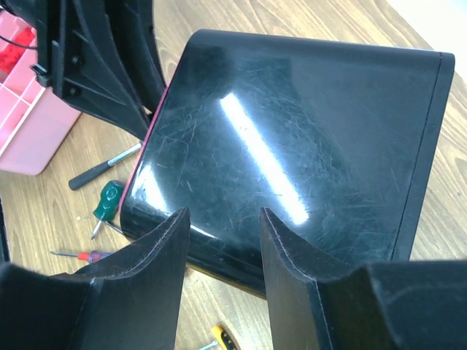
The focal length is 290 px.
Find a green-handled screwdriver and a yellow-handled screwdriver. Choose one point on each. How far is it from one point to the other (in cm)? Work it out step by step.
Green-handled screwdriver: at (112, 191), depth ≈ 40.8 cm
Yellow-handled screwdriver: at (226, 338), depth ≈ 33.7 cm
Gap across the image ≈ 23.8 cm
Depth gap = 40.8 − 33.7 = 7.1 cm
Total distance = √(gap across the image² + depth gap²) = √(23.8² + 7.1²) = 24.8 cm
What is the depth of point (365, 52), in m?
0.187
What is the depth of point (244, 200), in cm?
18.3
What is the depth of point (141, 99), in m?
0.236
